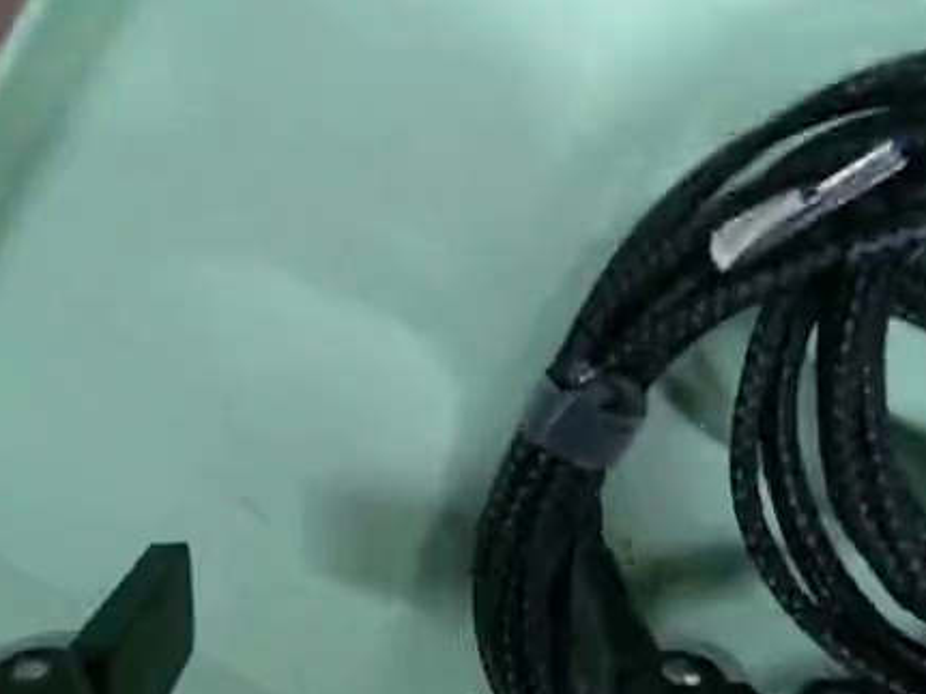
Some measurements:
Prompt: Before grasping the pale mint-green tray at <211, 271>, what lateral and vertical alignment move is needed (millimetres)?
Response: left: 37mm, then up: 55mm

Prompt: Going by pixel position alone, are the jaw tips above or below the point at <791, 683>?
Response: above

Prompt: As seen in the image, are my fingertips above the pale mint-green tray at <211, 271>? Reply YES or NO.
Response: NO

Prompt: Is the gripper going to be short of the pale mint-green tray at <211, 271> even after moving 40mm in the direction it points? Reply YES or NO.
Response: NO

